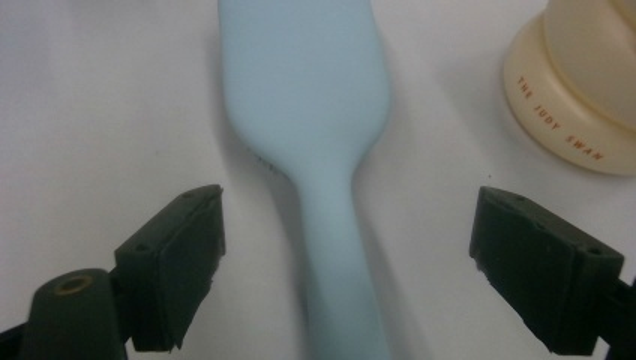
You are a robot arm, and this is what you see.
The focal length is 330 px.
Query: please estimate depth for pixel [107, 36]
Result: Around 184 mm.
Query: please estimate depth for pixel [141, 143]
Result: Around 160 mm.
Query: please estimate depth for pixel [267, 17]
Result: Around 146 mm.
